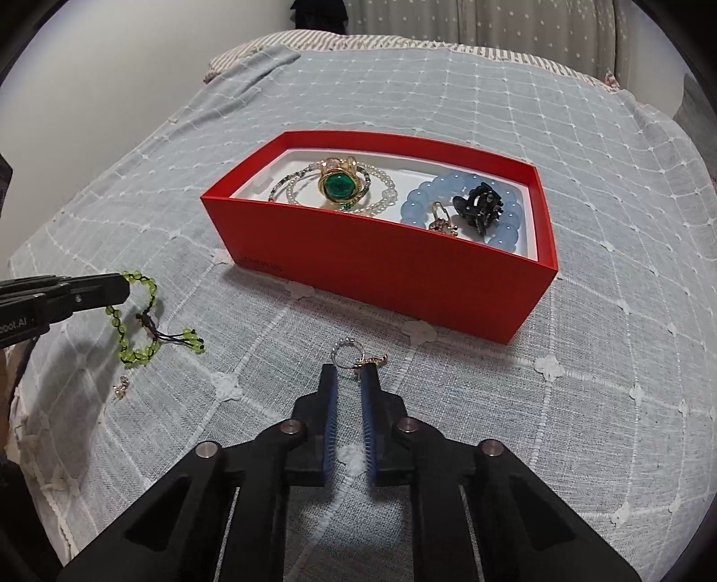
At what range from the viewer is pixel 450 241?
10.1cm

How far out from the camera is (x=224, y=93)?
620mm

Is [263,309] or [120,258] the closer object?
[263,309]

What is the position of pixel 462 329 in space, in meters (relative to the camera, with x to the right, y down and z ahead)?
(0.059, 0.014, 0.138)

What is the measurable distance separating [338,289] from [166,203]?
0.276m

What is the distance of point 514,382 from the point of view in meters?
0.118

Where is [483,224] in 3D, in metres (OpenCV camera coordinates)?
(0.070, -0.041, 0.129)

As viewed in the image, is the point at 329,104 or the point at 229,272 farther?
the point at 329,104

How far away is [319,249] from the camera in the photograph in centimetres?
13.8

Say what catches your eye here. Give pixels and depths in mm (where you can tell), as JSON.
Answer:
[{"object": "green-stone gold ring", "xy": [338, 184]}, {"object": "small silver hoop earring", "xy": [345, 356]}, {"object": "red box", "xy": [381, 269], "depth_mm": 130}, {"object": "blue bead bracelet", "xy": [510, 221]}]

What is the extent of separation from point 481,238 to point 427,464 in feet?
0.362

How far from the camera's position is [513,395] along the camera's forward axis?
0.114m

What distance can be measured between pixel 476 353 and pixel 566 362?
0.059 m

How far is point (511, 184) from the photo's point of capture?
0.475ft

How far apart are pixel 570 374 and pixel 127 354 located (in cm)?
27.8

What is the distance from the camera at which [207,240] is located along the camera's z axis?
0.210 meters

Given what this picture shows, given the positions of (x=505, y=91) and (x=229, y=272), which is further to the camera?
(x=505, y=91)

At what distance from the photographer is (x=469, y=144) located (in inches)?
11.62
